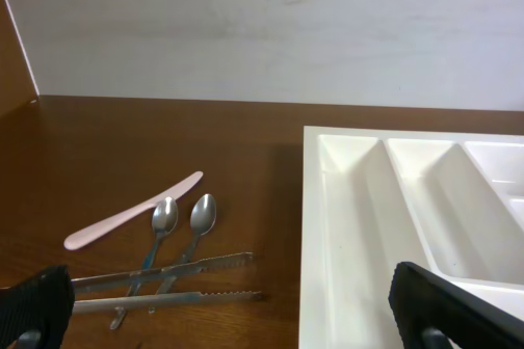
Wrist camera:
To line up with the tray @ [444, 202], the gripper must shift right.
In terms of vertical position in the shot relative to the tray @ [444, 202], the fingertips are further down.
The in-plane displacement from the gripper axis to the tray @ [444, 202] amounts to 23.6 cm right and 13.2 cm down.
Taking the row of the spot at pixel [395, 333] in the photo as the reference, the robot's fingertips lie above it.
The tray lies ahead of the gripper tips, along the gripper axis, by 24.8 cm.
